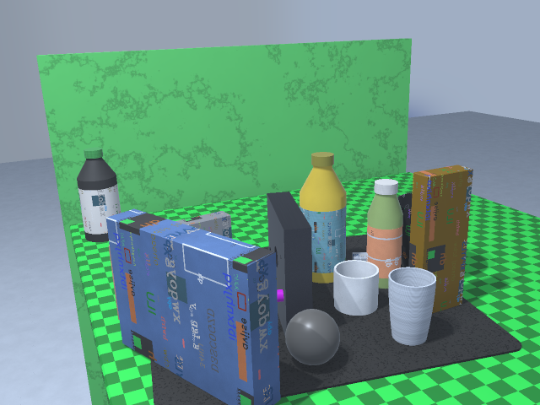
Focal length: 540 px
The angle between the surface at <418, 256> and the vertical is 0°.
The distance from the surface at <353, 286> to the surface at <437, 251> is 0.11 m.
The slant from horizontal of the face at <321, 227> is 90°.
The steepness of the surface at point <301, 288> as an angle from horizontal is 90°.
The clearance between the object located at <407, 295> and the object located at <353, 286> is 0.04 m.
